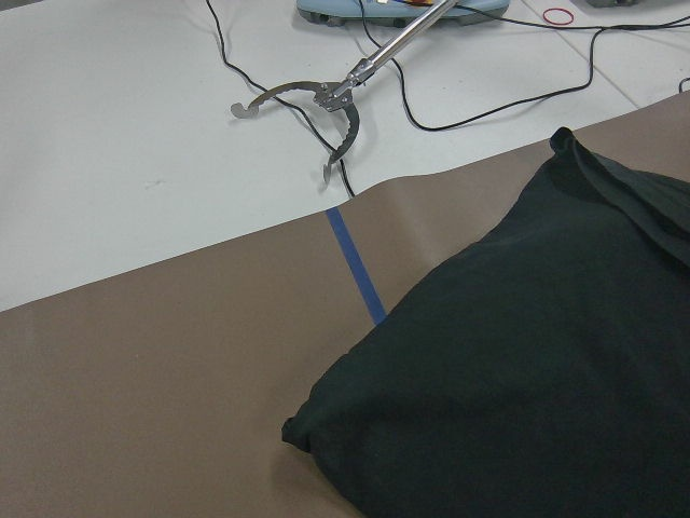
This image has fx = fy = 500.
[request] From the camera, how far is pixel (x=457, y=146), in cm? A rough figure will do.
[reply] I'd say 58 cm.
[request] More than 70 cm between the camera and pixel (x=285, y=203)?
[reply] nope
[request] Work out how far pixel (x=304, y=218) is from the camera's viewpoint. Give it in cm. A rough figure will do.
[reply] 39 cm or so.
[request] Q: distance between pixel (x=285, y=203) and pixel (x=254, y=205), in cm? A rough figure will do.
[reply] ~3 cm
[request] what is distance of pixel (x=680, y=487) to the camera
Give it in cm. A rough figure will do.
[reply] Estimated at 27 cm.
